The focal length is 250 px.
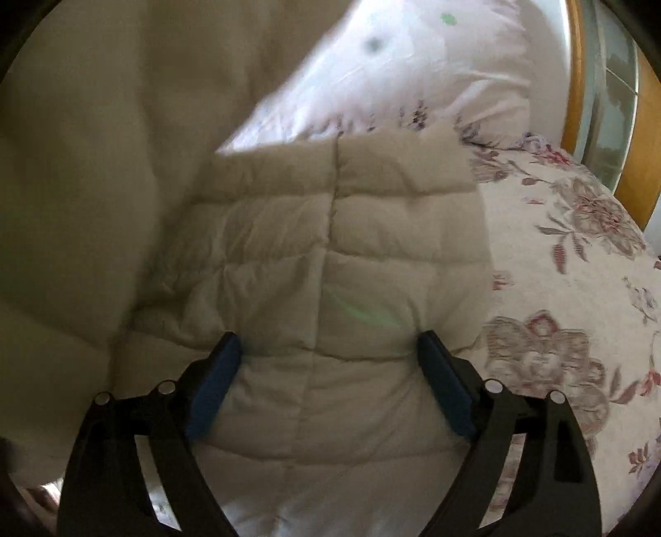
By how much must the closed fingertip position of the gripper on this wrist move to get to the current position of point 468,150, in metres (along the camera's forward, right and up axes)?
(0.164, 0.194, 0.213)

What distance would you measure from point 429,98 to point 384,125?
72mm

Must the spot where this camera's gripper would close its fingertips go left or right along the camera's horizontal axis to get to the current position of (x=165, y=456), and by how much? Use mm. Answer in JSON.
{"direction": "left", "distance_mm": 45}

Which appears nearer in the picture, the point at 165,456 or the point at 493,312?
the point at 165,456

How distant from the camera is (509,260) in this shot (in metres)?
0.169

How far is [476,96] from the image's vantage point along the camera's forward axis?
23.2 cm

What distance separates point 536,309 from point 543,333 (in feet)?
0.066

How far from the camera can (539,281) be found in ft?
0.497

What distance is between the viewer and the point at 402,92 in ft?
0.798

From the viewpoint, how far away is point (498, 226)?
7.61 inches

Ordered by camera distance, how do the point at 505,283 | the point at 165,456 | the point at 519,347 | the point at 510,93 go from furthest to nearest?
the point at 510,93 → the point at 505,283 → the point at 519,347 → the point at 165,456

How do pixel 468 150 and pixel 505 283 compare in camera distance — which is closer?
pixel 505 283

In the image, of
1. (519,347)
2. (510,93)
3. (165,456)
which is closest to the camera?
(165,456)

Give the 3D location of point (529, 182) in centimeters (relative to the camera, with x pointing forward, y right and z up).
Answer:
(23.5, 25.3, 11.7)

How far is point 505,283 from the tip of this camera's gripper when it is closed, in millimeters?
135

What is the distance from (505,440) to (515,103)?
1.367 ft

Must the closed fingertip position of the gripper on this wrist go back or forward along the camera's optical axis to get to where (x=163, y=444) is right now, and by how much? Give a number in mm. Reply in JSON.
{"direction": "back", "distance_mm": 82}

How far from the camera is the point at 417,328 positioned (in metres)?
0.121

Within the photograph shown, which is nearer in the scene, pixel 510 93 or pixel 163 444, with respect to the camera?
pixel 163 444

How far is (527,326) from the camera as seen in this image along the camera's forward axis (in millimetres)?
132

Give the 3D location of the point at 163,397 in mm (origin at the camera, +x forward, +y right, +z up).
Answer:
(64, -56, -42)

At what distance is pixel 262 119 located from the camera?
0.285 m

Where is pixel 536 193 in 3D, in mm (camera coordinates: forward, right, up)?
(220, 247, 96)

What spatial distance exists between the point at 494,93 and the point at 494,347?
0.330 meters

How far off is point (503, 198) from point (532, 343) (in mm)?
166

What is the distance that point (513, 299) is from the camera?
0.147 metres

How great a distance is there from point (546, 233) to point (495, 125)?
0.634 feet
